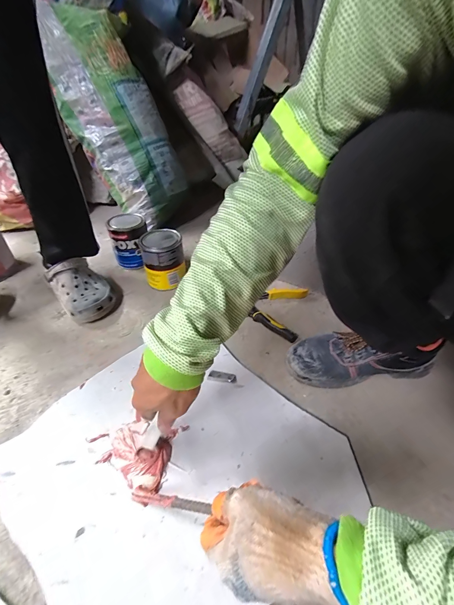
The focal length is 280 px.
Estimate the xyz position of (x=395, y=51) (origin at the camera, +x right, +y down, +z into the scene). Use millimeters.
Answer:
(122, -181, 203)

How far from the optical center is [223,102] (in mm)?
1383

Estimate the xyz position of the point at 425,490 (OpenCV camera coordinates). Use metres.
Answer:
(0.284, 0.270, 0.404)

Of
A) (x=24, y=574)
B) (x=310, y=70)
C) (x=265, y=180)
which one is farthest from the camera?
(x=24, y=574)

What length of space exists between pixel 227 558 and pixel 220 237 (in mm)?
290

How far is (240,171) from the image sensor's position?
125.4cm

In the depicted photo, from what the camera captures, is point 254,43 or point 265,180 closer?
point 265,180

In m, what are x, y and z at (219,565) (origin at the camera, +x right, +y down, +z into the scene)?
(-0.006, 0.227, 0.243)

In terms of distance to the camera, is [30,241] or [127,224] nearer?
[127,224]

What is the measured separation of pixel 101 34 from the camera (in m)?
0.779

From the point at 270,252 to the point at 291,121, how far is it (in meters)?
0.125

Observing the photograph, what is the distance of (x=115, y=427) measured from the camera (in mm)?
460

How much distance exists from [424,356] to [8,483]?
0.664 metres

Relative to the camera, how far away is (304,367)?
1.670 ft

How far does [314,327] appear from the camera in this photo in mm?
643

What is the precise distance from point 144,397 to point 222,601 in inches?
9.74

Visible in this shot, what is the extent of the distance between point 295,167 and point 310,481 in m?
0.408

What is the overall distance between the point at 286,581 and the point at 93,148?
41.09 inches

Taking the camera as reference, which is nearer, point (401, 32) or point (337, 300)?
point (401, 32)

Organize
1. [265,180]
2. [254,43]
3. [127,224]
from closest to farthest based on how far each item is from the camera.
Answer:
[265,180] → [127,224] → [254,43]

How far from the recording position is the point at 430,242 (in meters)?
0.225

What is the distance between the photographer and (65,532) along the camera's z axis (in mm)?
359

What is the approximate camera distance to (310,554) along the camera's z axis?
0.200 meters
